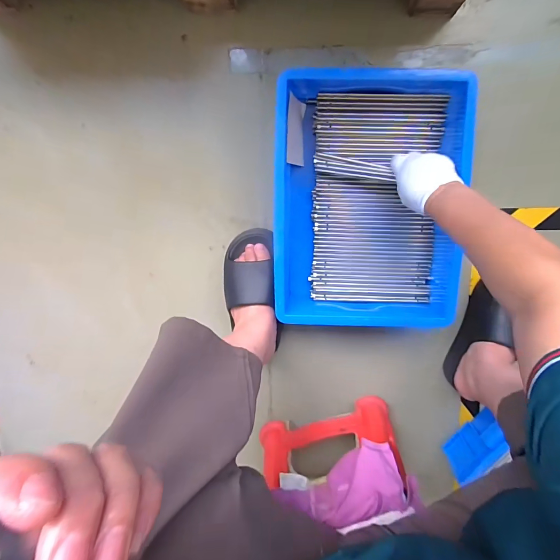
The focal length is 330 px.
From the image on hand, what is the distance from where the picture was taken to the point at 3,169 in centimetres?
67.0

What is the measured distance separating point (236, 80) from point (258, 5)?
153 mm

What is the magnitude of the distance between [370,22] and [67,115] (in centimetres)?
60.5

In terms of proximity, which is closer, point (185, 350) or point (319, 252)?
point (185, 350)

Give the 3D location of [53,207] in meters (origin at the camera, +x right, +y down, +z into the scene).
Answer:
(-0.455, -0.150, 0.697)

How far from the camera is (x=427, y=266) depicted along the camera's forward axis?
0.615 m

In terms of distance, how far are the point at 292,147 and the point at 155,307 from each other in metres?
0.431

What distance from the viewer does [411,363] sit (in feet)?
2.452

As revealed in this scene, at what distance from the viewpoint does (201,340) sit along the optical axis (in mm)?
429

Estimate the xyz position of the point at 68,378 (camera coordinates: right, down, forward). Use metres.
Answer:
(-0.455, 0.209, 0.777)

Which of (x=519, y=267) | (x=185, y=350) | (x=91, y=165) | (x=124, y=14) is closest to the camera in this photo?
(x=519, y=267)

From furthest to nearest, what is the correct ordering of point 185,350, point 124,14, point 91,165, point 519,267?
1. point 91,165
2. point 124,14
3. point 185,350
4. point 519,267

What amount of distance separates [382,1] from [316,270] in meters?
0.511

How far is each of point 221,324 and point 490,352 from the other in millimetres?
496

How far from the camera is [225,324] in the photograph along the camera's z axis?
68.5cm

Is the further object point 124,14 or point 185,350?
point 124,14

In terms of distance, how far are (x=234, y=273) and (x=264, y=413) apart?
335mm

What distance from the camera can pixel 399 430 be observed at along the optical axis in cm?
75.3

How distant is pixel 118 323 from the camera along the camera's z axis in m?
0.738

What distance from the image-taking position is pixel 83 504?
132 millimetres

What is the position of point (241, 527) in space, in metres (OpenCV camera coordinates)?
(-0.032, 0.216, 0.315)

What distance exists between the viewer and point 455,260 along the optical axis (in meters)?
0.548

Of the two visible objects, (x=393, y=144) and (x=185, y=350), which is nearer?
(x=185, y=350)
